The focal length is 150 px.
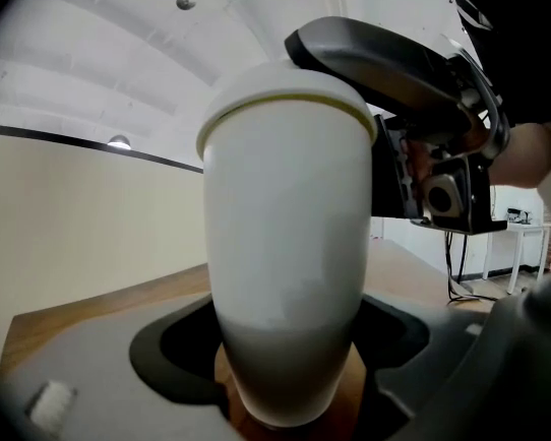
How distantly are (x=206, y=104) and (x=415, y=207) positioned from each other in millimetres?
3952

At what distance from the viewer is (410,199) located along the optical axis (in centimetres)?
9.8

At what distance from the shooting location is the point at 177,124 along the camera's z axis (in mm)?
3077

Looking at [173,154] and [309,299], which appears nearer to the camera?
[309,299]

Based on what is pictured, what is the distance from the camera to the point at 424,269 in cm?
26.1

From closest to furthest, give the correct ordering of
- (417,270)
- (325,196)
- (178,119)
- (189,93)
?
(325,196)
(417,270)
(189,93)
(178,119)

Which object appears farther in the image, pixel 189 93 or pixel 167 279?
pixel 189 93

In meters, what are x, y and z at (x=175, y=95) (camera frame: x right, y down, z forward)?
(-2.330, -2.802, 2.562)

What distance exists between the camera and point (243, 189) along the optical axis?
2.48 inches

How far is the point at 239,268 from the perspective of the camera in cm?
6.7

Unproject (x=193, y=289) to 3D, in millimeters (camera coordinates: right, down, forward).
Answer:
(-155, 128, 260)

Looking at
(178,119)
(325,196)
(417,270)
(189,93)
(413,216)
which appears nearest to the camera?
(325,196)

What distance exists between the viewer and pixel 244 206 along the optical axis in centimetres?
6.3

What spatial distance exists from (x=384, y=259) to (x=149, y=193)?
24.63 inches

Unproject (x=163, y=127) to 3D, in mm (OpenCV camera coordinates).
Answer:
(-3079, -2470, 3289)

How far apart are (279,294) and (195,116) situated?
4.054 metres

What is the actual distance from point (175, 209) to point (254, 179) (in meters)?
0.368

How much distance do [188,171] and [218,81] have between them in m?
3.689

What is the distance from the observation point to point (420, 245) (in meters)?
1.419

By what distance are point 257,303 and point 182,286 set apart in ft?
0.936

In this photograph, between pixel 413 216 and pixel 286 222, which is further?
pixel 413 216

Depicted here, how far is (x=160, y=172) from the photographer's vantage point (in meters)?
0.301

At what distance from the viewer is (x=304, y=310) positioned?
6.2 cm
